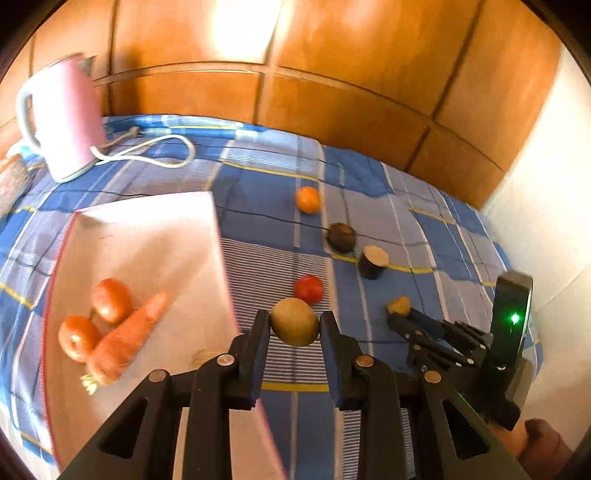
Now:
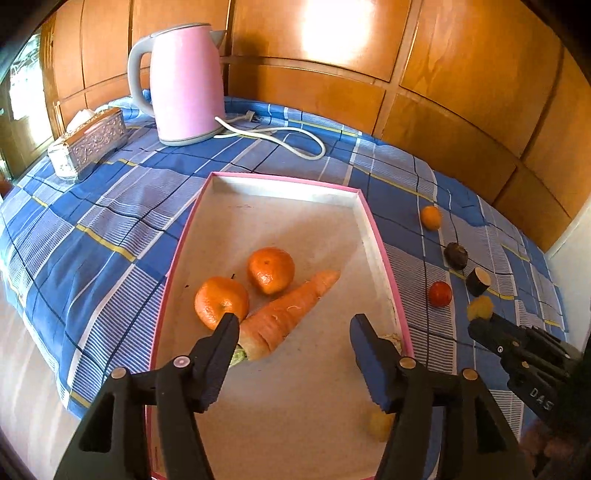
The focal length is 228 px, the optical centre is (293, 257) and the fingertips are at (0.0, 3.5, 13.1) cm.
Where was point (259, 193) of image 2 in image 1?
[118, 221]
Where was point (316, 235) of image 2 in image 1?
[164, 252]
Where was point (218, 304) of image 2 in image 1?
[71, 341]
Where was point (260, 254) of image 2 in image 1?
[97, 289]
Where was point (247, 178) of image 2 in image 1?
[107, 208]
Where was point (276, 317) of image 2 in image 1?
[110, 348]
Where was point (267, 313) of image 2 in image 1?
[105, 345]
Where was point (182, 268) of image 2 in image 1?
[56, 312]
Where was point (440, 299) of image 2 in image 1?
[307, 296]
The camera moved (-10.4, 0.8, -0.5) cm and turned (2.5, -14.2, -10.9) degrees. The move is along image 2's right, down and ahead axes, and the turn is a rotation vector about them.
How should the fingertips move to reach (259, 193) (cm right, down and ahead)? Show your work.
In image 1: (118, 221)
Lens distortion: too large to triangulate
Estimated depth ~ 27.3 cm
Right of the camera ~ -4.2 cm
Down from the camera ~ -7.9 cm
Offset = (right, down, depth) - fingertips = (-4.2, -7.9, 27.3) - (0.0, 3.5, 13.1) = (-4.2, -11.4, 14.2) cm
Between the fingers? no
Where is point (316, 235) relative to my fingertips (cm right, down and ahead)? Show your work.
In image 1: (164, 252)
Lens distortion: too large to triangulate
Estimated depth ~ 25.1 cm
Right of the camera = (x - centre x) * depth / focal length = (316 - 293) * 25.1 / 228 = 2.5 cm
Down from the camera = (y - centre y) * depth / focal length = (235 - 257) * 25.1 / 228 = -2.4 cm
Offset = (right, down, depth) - fingertips = (2.5, -2.4, 25.1) - (0.0, 3.5, 13.1) = (2.5, -5.9, 12.0) cm
Between the fingers? no
